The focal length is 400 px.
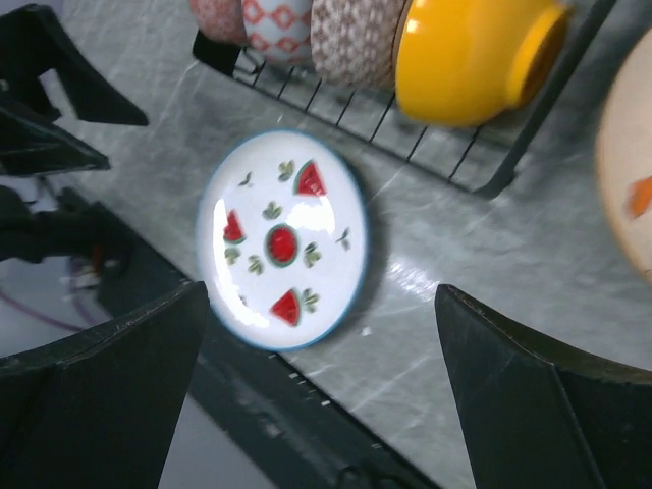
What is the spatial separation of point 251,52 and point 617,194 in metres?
0.355

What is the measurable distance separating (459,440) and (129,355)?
284mm

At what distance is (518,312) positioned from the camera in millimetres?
282

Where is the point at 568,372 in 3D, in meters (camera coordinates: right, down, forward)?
(0.041, 0.023, 0.069)

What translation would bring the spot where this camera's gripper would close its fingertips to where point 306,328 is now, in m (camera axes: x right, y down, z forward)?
(-0.020, 0.060, 0.217)

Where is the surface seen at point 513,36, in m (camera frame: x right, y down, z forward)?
(0.089, -0.102, 0.197)

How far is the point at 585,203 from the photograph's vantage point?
0.854 ft

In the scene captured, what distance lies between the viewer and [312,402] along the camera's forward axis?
0.376 meters

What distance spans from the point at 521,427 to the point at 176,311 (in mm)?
97

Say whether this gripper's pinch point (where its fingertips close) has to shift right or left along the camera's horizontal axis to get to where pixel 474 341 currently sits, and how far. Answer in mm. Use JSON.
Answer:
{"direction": "right", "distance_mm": 44}

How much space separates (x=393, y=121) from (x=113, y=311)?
460 millimetres

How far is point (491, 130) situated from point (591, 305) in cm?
13.6

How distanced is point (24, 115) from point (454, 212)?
1.119ft

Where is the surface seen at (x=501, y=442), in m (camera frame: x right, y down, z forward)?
(0.039, 0.046, 0.091)

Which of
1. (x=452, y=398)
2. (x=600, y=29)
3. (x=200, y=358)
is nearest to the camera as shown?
(x=600, y=29)

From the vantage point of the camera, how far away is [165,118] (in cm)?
49.3

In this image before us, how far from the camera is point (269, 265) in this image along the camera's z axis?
0.394 metres

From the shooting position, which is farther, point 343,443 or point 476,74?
point 343,443

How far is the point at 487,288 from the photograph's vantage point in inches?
11.55

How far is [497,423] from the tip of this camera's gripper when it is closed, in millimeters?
75

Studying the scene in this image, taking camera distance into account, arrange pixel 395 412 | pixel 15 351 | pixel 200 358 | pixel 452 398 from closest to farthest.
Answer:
1. pixel 452 398
2. pixel 395 412
3. pixel 200 358
4. pixel 15 351

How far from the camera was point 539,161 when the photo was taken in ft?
0.900

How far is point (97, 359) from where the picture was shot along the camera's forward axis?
8.2cm

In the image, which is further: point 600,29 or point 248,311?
point 248,311

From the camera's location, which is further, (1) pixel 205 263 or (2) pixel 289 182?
(1) pixel 205 263

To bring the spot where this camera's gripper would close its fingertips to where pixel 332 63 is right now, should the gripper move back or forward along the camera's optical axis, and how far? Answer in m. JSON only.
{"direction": "forward", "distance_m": 0.101}

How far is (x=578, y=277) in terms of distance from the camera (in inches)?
10.35
